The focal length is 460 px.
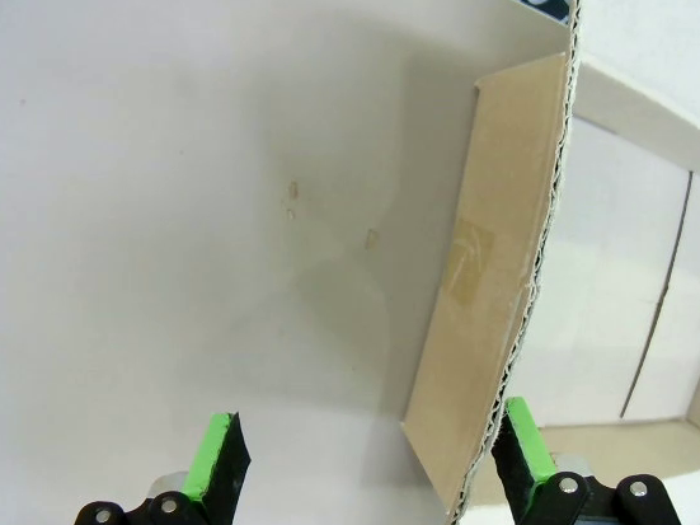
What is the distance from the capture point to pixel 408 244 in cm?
29.9

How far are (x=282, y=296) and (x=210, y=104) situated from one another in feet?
0.420

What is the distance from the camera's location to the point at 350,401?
31.6 cm

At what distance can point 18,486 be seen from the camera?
0.282 metres

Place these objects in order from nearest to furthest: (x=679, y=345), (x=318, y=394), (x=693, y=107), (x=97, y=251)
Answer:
(x=693, y=107)
(x=97, y=251)
(x=318, y=394)
(x=679, y=345)

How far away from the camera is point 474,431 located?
217mm

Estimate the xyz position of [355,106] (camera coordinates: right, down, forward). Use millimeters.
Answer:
(4, -96, 273)

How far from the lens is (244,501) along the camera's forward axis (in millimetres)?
321

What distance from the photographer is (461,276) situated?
10.74 inches

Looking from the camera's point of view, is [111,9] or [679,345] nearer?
[111,9]

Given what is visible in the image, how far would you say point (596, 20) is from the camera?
183 mm

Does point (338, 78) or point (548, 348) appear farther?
point (548, 348)

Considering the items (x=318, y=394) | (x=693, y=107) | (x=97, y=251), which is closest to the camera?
(x=693, y=107)

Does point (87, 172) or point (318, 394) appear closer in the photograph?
point (87, 172)

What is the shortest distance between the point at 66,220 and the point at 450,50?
270 mm

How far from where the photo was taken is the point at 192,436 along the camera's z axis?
300 millimetres

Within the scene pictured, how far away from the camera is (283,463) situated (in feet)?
1.044

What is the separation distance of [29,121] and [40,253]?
0.286ft

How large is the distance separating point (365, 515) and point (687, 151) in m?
0.386

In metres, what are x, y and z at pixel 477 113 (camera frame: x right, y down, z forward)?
(0.084, -0.098, 0.285)

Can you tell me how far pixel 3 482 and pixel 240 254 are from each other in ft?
0.970

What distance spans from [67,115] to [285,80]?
5.46 inches

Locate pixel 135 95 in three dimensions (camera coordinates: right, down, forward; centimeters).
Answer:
(-12.9, -10.2, 24.6)
